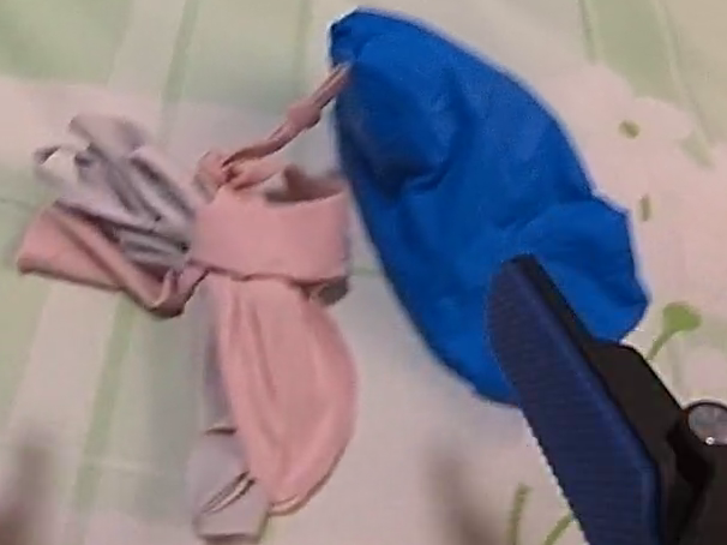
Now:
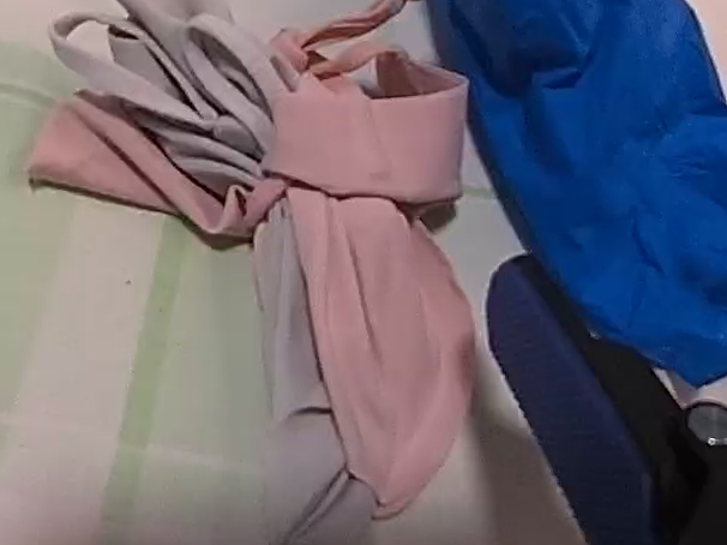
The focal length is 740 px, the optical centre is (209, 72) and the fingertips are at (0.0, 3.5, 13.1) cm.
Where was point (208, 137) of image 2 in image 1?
[148, 236]
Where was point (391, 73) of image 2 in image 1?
[293, 182]
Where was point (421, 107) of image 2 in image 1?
[309, 210]
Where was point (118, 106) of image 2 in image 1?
[82, 213]
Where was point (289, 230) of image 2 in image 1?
[206, 303]
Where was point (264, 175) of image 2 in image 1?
[189, 264]
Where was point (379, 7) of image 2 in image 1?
[279, 134]
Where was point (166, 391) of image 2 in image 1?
[117, 419]
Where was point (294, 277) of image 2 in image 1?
[209, 337]
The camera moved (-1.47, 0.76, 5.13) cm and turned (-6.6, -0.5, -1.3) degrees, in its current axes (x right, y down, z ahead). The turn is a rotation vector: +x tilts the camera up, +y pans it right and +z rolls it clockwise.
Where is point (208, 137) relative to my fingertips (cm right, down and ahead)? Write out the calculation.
Match in image 1: (148, 236)
Lens distortion: small
Corrected for the turn = (148, 236) rotated by (6.6, 0.5, 1.3) degrees = (153, 147)
Disparity in x = 153 − 208 = -55 px
Pixels from centre = 153 − 209 = -56 px
Depth = (focal length × move right − pixels from centre × move ahead) ÷ disparity = (740 × (-1.47) − (-56) × 5.13) ÷ (-55) = (-1087.8 − (-287.28)) ÷ (-55) = -800.52 ÷ (-55) = 14.6 cm
Right of the camera = (x − centre x) × depth ÷ focal length = (208 − 209) × 14.6 ÷ 740 = 0.0 cm
Down from the camera = (y − centre y) × depth ÷ focal length = (137 − 72) × 14.6 ÷ 740 = 1.3 cm
From the fingertips = (right, down, depth) − fingertips = (0.0, 1.3, 14.6) − (0.0, 3.5, 13.1) = (0.0, -2.2, 1.5) cm
Would closing now pinch that exact spot? no
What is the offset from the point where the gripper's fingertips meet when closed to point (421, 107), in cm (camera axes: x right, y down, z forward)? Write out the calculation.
Match in image 1: (309, 210)
Lens distortion: small
Corrected for the turn = (309, 210) rotated by (6.6, 0.5, 1.3) degrees = (312, 126)
Disparity in x = 312 − 421 = -109 px
Pixels from centre = 312 − 209 = 103 px
Depth = (focal length × move right − pixels from centre × move ahead) ÷ disparity = (740 × (-1.47) − 103 × 5.13) ÷ (-109) = (-1087.8 − 528.39) ÷ (-109) = -1616.19 ÷ (-109) = 14.8 cm
Right of the camera = (x − centre x) × depth ÷ focal length = (421 − 209) × 14.8 ÷ 740 = 4.2 cm
Down from the camera = (y − centre y) × depth ÷ focal length = (107 − 72) × 14.8 ÷ 740 = 0.7 cm
From the fingertips = (right, down, depth) − fingertips = (4.2, 0.7, 14.8) − (0.0, 3.5, 13.1) = (4.2, -2.8, 1.7) cm
Would closing now pinch that exact spot? no
